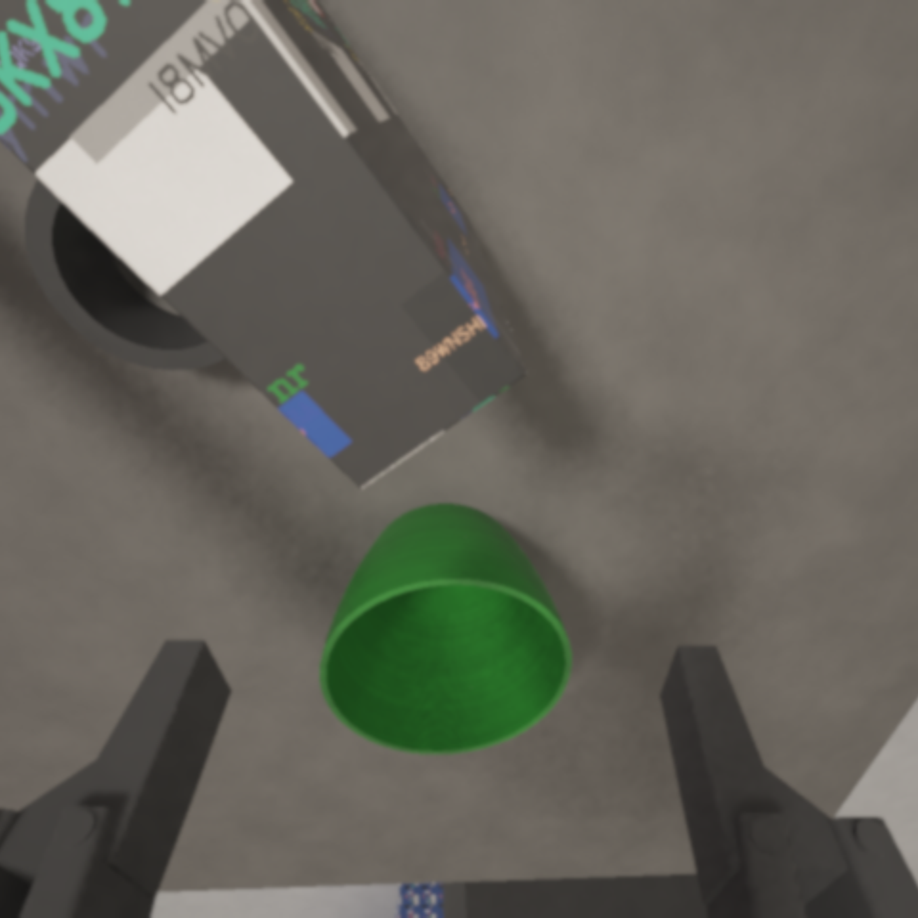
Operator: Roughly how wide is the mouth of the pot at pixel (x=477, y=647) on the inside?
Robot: 5.2 inches
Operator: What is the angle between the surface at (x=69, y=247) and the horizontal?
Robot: 90 deg
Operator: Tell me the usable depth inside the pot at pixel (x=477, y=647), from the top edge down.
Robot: 3.8 inches
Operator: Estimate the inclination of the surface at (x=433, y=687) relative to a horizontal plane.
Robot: 79 deg
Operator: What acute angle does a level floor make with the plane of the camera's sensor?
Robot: 30 deg
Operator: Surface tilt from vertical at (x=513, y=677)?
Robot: 10 deg
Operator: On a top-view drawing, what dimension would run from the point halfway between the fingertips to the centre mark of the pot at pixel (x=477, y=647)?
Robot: 7.0 inches
